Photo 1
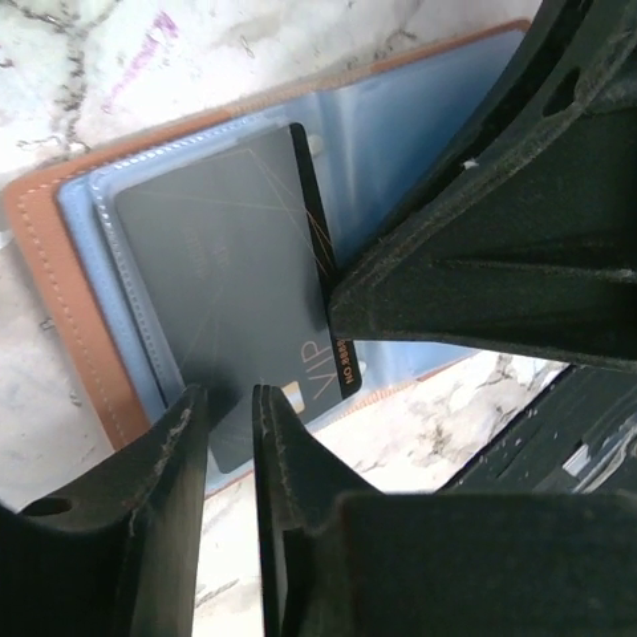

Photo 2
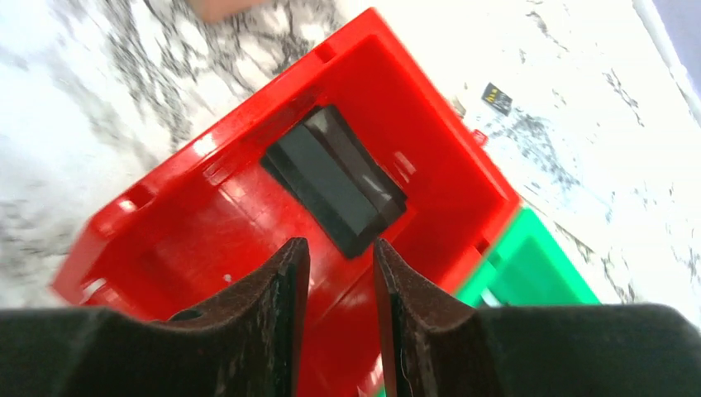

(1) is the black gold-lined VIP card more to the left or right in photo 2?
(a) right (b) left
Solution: a
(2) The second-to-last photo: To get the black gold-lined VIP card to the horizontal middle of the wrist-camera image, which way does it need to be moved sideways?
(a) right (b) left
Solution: a
